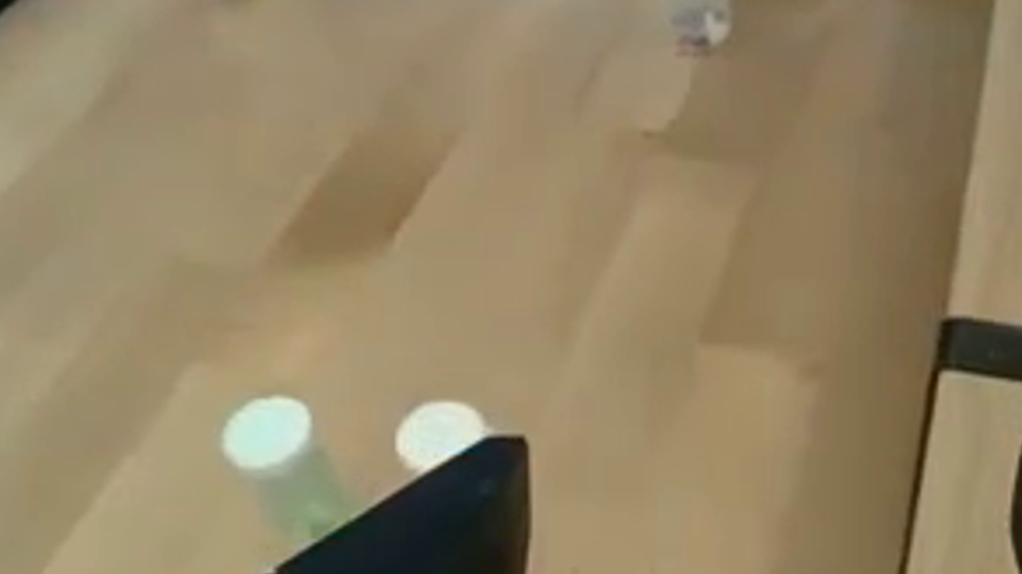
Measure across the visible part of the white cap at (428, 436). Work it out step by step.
True size ≈ 2.4 cm
Edge pixels: (401, 454), (472, 409)
Size in pixels = √((472 - 401)² + (454 - 409)²) = 84 px
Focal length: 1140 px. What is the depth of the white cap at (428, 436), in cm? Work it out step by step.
Distance = focal length × true size / size in pixels = 1140 × 2.4 / 84 = 32.6 cm
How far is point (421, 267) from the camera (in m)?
0.471
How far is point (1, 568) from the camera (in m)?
0.383
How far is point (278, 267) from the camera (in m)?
0.474
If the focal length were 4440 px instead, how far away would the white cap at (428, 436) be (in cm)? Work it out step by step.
Distance = focal length × true size / size in pixels = 4440 × 2.4 / 84 = 126.9 cm
